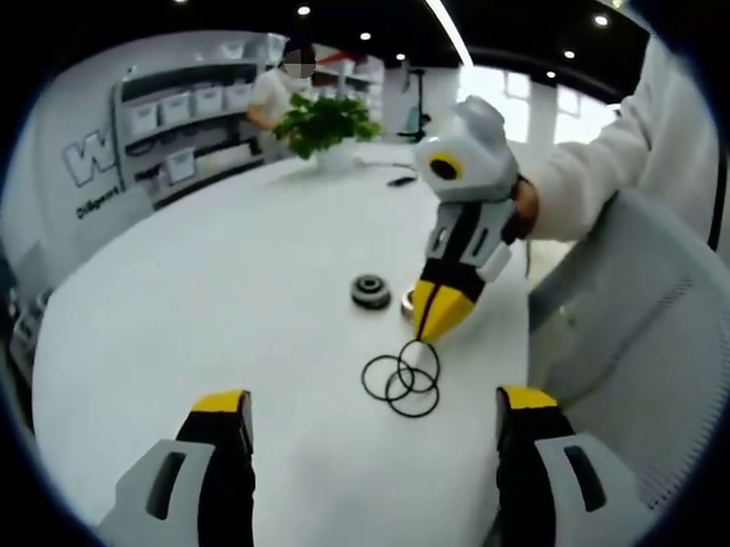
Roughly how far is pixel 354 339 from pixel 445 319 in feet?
0.297

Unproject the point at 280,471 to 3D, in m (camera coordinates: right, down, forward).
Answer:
(-0.063, 0.133, 0.121)

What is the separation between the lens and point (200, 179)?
5.442 ft

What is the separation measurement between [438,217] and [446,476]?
0.222m

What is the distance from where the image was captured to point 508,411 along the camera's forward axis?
7.6cm

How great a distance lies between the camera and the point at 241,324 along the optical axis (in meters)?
0.234

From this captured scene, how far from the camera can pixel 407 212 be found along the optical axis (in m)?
0.469

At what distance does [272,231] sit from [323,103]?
532 mm

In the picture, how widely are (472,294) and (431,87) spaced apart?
5.668m

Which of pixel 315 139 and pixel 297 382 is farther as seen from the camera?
pixel 315 139

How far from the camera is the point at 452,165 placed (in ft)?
0.537

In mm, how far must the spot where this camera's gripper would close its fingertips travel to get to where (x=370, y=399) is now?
68

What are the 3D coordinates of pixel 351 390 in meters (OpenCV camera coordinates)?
(-0.015, 0.088, 0.180)

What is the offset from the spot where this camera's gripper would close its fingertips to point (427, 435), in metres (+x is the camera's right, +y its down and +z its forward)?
(0.038, 0.055, 0.031)

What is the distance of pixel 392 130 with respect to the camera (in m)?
4.544

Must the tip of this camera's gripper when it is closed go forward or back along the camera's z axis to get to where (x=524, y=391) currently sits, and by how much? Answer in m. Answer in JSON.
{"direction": "back", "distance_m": 0.028}

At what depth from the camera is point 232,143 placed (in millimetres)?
2150

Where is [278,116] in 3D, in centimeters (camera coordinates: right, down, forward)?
(-58.3, -103.9, 120.4)

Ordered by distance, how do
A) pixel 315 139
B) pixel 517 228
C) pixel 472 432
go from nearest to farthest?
pixel 472 432, pixel 517 228, pixel 315 139

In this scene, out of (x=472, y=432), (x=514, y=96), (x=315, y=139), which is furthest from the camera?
(x=514, y=96)

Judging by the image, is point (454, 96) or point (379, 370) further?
point (454, 96)

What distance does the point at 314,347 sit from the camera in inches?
8.46

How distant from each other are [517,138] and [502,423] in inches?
214.70

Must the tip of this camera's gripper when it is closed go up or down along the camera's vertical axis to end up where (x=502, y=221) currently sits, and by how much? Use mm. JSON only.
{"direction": "up", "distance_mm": 104}

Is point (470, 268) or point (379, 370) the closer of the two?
point (470, 268)

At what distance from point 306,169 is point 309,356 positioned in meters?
0.890

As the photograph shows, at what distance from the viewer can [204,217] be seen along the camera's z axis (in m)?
0.522
